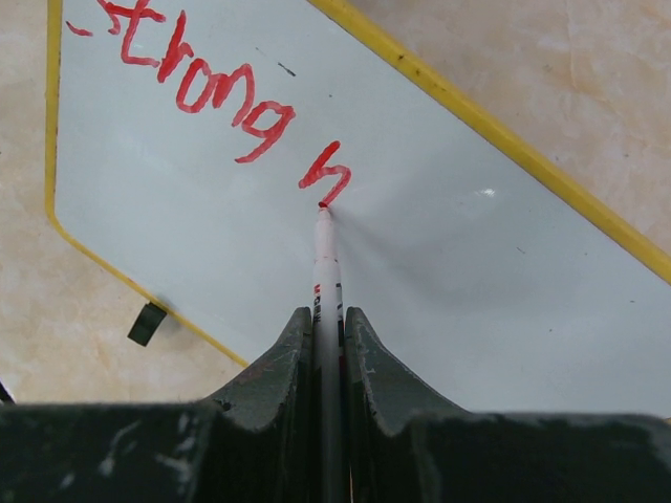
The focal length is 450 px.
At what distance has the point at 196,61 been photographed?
0.17 meters

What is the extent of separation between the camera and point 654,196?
0.33 meters

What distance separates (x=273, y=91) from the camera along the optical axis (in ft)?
0.53

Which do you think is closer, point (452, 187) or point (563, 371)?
point (452, 187)

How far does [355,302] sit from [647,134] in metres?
0.28

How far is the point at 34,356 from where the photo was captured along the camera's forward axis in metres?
0.30

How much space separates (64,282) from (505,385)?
0.922 feet

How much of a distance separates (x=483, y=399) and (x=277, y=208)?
13.9 centimetres

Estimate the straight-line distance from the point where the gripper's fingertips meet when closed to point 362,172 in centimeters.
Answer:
5.6

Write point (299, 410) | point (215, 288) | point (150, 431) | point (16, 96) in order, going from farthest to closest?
point (16, 96) → point (215, 288) → point (299, 410) → point (150, 431)

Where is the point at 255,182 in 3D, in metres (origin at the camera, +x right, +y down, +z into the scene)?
(-0.034, -0.029, 0.193)

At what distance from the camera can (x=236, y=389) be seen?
0.260ft

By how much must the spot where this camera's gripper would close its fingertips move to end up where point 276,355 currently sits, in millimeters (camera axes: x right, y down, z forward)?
(-12, 1, -50)

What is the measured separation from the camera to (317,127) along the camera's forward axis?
164 millimetres

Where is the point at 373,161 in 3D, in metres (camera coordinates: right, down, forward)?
(0.014, -0.032, 0.164)

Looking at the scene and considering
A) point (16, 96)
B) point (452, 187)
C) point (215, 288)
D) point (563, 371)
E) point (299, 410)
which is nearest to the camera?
point (299, 410)

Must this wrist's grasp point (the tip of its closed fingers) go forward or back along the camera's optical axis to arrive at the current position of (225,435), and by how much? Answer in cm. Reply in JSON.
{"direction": "back", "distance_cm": 11.6}

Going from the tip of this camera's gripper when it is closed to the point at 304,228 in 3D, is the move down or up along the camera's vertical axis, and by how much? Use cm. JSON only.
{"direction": "up", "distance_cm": 3.1}

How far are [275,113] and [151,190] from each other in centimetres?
9.0

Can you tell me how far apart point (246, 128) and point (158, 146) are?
50 millimetres

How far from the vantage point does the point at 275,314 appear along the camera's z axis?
24.9 cm

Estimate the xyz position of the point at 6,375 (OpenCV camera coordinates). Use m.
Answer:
(-0.218, 0.083, 0.302)

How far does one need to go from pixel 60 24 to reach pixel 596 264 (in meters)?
0.22

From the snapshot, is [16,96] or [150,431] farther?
[16,96]

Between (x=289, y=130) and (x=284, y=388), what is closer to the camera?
(x=284, y=388)

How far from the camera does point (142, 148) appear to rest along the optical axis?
206mm

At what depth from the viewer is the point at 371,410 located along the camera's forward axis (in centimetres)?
6.8
